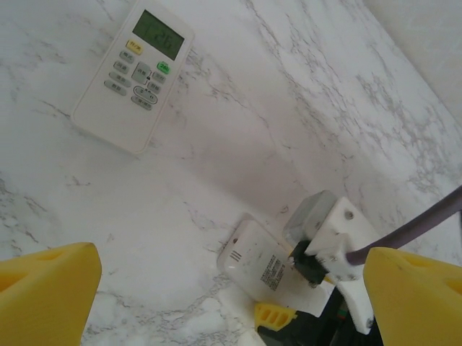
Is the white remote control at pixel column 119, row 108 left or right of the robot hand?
Left
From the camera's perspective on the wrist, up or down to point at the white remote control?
Up
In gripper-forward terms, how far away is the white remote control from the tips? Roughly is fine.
130 mm
